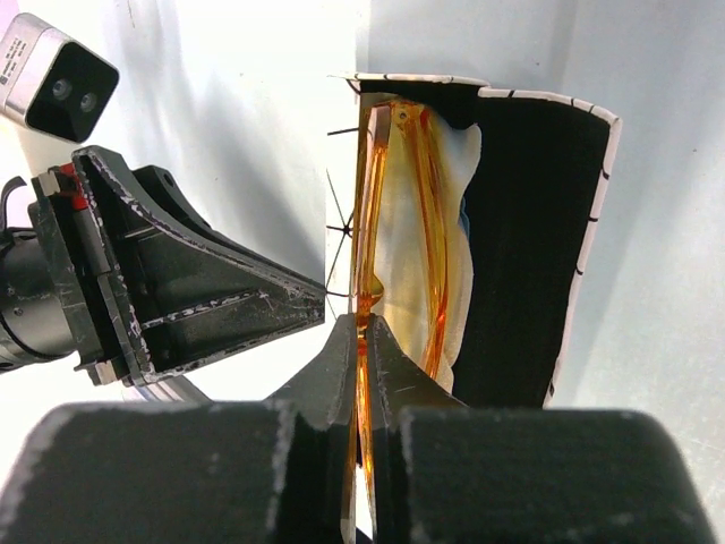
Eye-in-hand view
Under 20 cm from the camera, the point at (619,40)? Yes
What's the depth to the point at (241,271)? 19.6 cm
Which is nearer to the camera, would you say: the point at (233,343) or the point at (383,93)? The point at (383,93)
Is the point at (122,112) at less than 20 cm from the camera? No
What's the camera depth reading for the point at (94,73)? 20.8 cm
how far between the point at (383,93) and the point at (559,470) 12.4 cm
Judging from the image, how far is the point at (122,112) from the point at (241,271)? 23.9 cm
